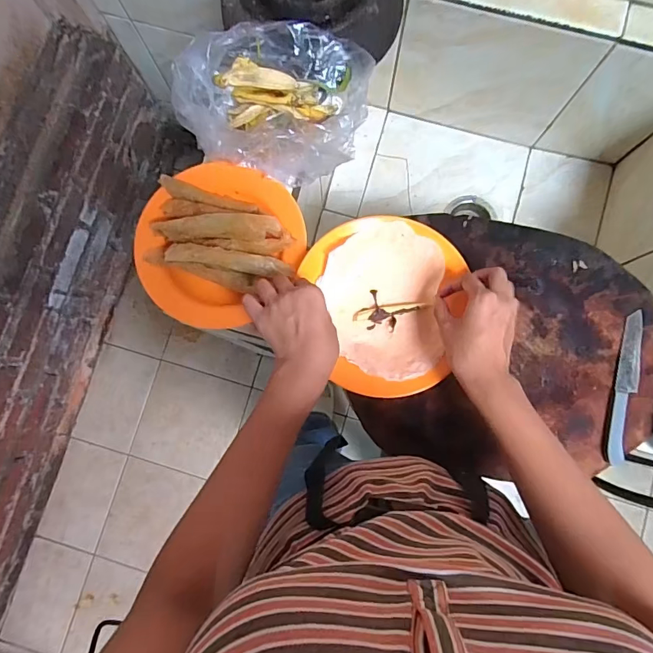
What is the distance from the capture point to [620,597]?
318 millimetres

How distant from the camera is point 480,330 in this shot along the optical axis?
0.438 m

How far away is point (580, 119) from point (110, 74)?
1042mm

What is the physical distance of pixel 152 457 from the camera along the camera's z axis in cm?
130.6

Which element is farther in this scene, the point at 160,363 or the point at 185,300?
the point at 160,363

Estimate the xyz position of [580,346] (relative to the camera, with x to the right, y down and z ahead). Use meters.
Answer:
(0.307, 0.024, 0.539)

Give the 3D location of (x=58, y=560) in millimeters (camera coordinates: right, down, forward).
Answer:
(-764, 668, 1269)

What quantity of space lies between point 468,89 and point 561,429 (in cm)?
60.1

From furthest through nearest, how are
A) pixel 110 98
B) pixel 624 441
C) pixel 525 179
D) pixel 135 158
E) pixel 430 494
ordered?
pixel 135 158 > pixel 110 98 > pixel 525 179 > pixel 624 441 > pixel 430 494

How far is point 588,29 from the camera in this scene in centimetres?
61.8

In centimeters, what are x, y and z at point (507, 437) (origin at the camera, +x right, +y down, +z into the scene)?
(16.3, 10.0, 40.2)

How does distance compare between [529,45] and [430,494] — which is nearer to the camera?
[430,494]

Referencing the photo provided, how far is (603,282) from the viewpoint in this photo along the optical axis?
0.547 m

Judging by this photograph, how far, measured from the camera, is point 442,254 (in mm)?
538

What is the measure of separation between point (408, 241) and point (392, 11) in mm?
317

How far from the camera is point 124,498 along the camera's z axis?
129.8 cm

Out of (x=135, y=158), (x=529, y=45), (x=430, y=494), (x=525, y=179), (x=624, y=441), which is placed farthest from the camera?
(x=135, y=158)

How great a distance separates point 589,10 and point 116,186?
1.122m

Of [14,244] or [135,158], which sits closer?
[14,244]

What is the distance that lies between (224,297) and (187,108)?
0.777 feet

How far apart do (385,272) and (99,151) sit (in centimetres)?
93.6

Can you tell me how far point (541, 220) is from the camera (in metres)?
0.863

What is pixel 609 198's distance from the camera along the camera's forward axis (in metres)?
0.847
